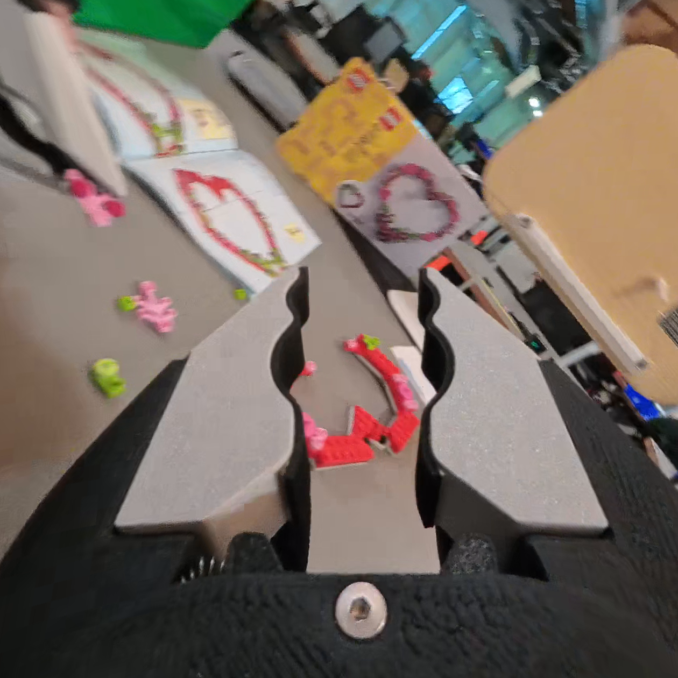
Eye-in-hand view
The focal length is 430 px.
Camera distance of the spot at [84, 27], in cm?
35.2 centimeters from the camera.
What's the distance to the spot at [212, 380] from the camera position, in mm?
I'd estimate 91 millimeters.
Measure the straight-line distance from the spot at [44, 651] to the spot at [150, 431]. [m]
Roughly 0.033 meters.
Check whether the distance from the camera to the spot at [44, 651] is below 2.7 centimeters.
No.
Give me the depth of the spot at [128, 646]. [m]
Maybe 0.052 meters.
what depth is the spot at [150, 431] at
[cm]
Close to 8.2 centimeters.
